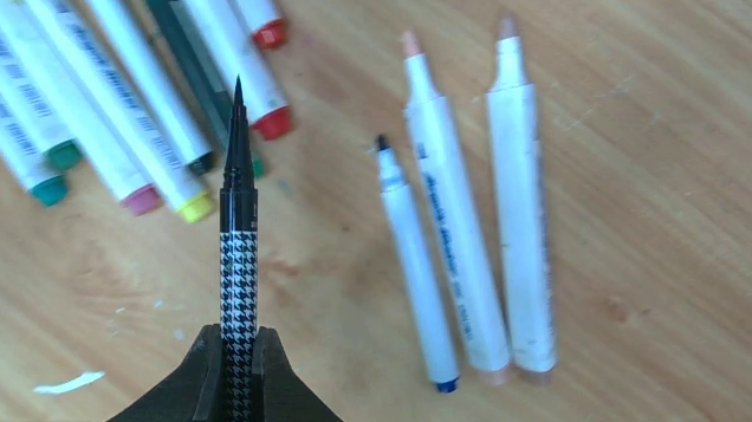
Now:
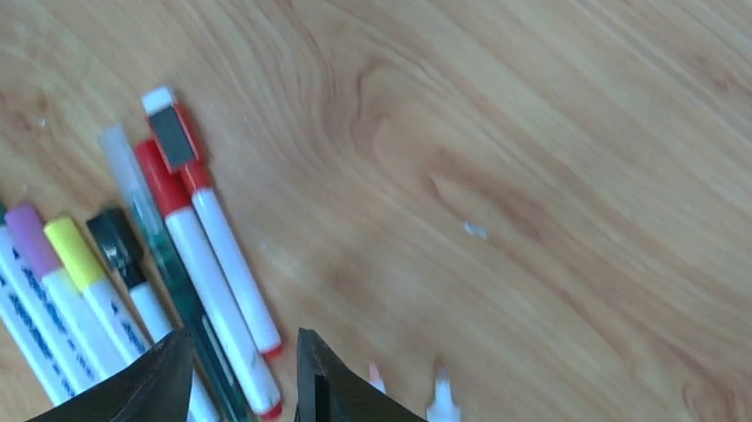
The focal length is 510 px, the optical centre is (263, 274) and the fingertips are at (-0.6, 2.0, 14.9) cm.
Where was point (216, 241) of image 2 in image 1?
out of view
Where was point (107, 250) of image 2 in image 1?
out of view
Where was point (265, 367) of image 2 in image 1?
[261, 59]
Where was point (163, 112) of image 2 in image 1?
out of view
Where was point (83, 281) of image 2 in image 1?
out of view
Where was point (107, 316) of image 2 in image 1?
[53, 19]
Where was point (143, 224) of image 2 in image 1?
out of view
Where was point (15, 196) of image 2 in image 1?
out of view
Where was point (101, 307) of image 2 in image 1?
[45, 11]
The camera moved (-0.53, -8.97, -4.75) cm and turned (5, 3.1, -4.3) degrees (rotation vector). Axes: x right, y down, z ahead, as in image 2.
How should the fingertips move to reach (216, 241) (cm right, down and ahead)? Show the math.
Same point in image 1: out of view, so can't triangulate
Depth ≈ 19.8 cm
Right of the camera = (x − centre x) × depth ÷ focal length = (216 − 263) × 19.8 ÷ 510 = -1.8 cm
Down from the camera = (y − centre y) × depth ÷ focal length = (241 − 274) × 19.8 ÷ 510 = -1.3 cm
From the fingertips = (right, down, depth) − fingertips = (-1.8, -1.3, 19.8) − (-0.6, 2.0, 14.9) = (-1.2, -3.3, 4.9) cm
Between the fingers? no
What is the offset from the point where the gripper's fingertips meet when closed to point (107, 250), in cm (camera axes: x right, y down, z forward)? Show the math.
Same point in image 1: out of view, so can't triangulate
Depth ≈ 20.4 cm
Right of the camera = (x − centre x) × depth ÷ focal length = (107 − 263) × 20.4 ÷ 510 = -6.2 cm
Down from the camera = (y − centre y) × depth ÷ focal length = (250 − 274) × 20.4 ÷ 510 = -1.0 cm
From the fingertips = (right, down, depth) − fingertips = (-6.2, -1.0, 20.4) − (-0.6, 2.0, 14.9) = (-5.6, -3.0, 5.5) cm
Between the fingers? no
